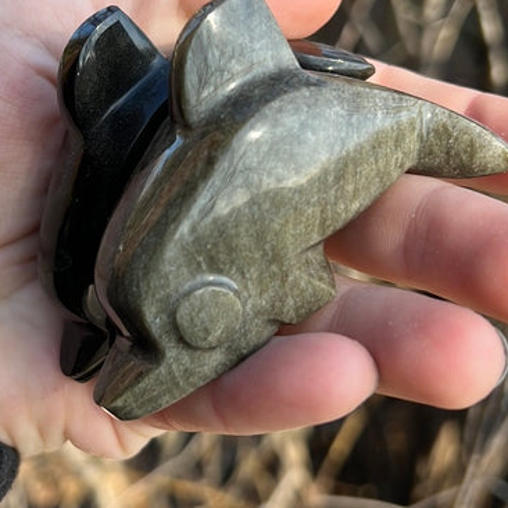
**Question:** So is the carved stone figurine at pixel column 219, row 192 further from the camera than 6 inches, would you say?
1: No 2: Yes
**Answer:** 2

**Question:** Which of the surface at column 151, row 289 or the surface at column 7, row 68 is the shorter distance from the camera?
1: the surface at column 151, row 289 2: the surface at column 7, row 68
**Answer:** 1

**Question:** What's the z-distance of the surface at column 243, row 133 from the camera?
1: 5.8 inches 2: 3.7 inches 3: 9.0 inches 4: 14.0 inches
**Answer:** 3

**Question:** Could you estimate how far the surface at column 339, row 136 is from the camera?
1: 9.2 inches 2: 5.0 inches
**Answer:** 1

